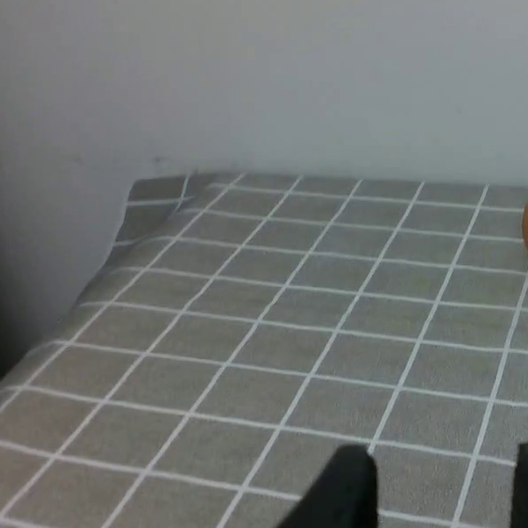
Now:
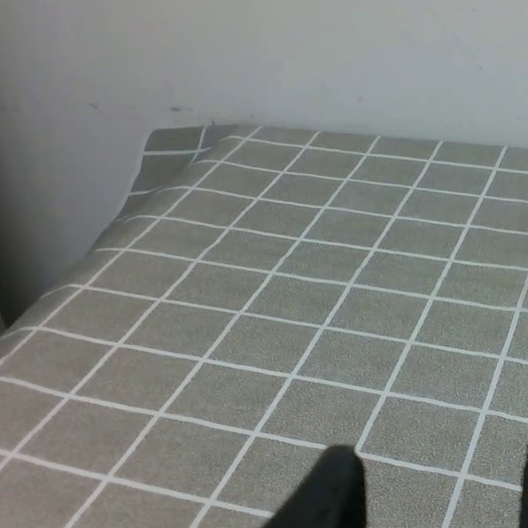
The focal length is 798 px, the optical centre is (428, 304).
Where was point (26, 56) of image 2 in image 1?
[9, 111]
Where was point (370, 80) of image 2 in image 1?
[352, 124]
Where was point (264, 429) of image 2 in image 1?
[252, 483]
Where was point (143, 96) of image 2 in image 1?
[126, 146]
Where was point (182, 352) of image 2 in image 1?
[168, 406]
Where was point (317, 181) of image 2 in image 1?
[301, 226]
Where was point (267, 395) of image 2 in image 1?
[255, 448]
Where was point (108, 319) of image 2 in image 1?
[93, 375]
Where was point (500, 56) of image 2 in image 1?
[479, 97]
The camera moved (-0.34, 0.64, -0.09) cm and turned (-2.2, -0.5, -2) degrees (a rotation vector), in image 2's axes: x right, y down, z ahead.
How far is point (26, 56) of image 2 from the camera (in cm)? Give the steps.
Match in image 1: (9, 111)
Lens distortion: small
Corrected for the turn = (9, 111) rotated by (2.2, 0.5, 2) degrees = (21, 65)
Parallax in y = 65 - 56 = 9 px, too small to triangulate
Estimated depth: about 63.9 cm
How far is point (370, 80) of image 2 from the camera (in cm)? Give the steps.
Match in image 1: (352, 124)
Lens distortion: small
Corrected for the turn = (352, 124) rotated by (2.2, 0.5, 2) degrees = (365, 89)
Parallax in y = 89 - 80 = 9 px, too small to triangulate
Estimated depth: about 58.4 cm
